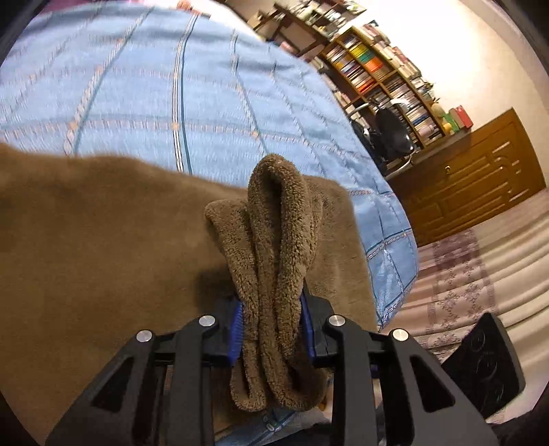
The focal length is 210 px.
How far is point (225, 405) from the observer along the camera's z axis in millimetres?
108

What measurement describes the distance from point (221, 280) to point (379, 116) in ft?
5.97

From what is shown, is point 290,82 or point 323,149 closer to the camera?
point 323,149

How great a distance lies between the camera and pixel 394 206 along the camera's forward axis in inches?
21.23

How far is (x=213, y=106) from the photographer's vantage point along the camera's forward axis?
28.1cm

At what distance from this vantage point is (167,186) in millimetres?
150

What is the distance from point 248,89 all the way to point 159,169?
31.8 cm

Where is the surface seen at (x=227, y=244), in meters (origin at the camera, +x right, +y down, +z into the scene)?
(-0.022, 0.009, 0.105)

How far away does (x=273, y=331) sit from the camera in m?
0.09

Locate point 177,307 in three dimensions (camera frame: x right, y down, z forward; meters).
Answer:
(-0.064, 0.054, 0.126)

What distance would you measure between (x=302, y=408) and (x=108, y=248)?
0.499 ft

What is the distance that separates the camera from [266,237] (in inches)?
4.04

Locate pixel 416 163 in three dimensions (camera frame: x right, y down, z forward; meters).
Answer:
(1.456, -0.637, 1.698)

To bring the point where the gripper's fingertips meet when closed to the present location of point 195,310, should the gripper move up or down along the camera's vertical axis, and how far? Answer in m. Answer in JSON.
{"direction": "down", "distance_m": 0.022}

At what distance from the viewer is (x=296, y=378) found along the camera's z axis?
87 mm

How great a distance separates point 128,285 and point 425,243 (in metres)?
2.44

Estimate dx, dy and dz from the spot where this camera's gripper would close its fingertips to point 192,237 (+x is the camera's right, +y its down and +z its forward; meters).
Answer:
(-0.059, -0.027, 0.021)

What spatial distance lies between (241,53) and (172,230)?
512mm

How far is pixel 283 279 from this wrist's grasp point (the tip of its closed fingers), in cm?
3.7

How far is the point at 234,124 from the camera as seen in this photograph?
0.29 metres

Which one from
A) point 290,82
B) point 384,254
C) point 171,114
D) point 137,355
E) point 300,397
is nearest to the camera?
point 137,355

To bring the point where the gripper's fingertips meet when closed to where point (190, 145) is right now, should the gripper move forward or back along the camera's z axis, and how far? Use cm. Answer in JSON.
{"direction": "forward", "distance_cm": 9.8}

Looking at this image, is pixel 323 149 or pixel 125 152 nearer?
pixel 125 152

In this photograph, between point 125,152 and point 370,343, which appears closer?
point 370,343

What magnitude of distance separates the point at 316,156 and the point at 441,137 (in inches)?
72.45

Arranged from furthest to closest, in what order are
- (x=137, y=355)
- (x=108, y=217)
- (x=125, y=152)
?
(x=125, y=152) > (x=108, y=217) > (x=137, y=355)

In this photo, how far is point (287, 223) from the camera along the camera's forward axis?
0.10m
